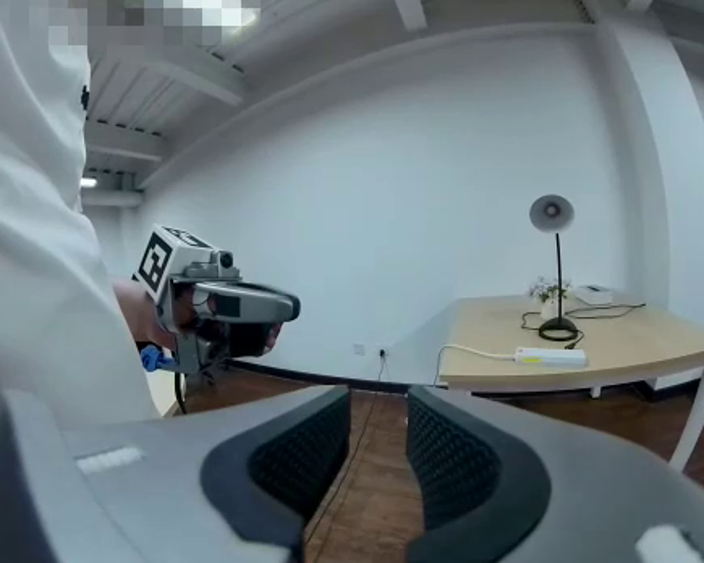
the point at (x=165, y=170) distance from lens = 9.4 ft
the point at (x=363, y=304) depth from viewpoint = 5.9 ft
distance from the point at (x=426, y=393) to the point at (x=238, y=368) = 9.9 ft
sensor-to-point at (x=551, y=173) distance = 3.6 ft
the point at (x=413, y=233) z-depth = 5.1 ft
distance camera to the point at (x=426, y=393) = 0.3 ft
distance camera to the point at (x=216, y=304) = 0.7 ft
